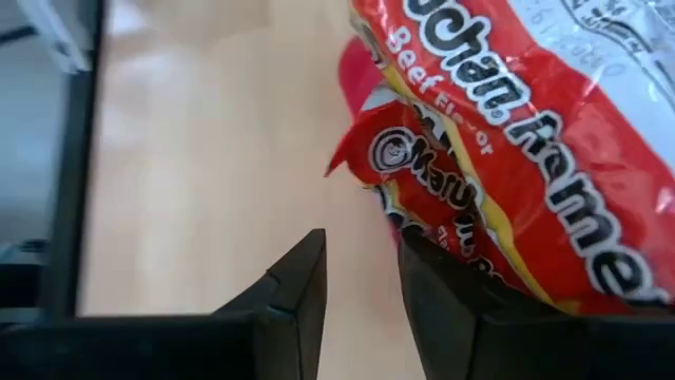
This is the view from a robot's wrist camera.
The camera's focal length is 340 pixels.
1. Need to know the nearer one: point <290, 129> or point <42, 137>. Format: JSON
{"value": "point <290, 129>"}
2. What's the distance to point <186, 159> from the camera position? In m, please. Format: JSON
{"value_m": 0.221}
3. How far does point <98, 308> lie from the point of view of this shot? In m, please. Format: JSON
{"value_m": 0.215}
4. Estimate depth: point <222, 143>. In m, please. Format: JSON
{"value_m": 0.216}
